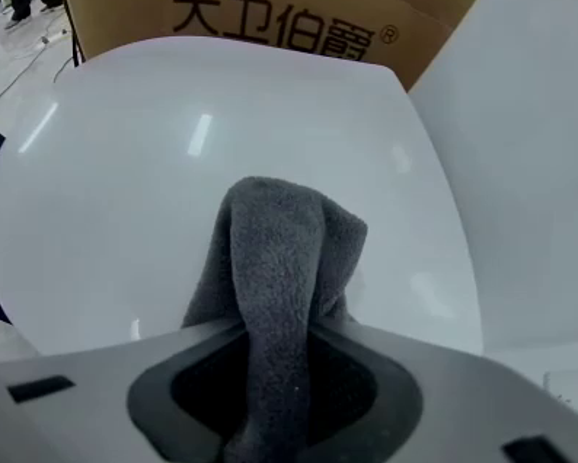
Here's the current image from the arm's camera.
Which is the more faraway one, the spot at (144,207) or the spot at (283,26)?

spot at (283,26)

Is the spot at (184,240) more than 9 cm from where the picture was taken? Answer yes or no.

Yes.

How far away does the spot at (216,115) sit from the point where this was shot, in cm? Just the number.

17

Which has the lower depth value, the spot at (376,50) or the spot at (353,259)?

spot at (353,259)

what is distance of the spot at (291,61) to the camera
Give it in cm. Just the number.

22

